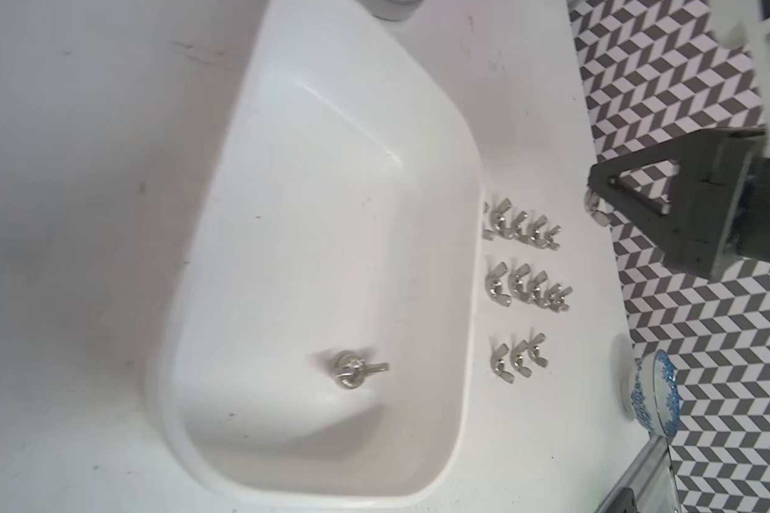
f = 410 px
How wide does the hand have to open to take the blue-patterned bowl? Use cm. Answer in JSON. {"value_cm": 7.9}
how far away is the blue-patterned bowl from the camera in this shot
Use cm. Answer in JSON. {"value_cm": 53.7}
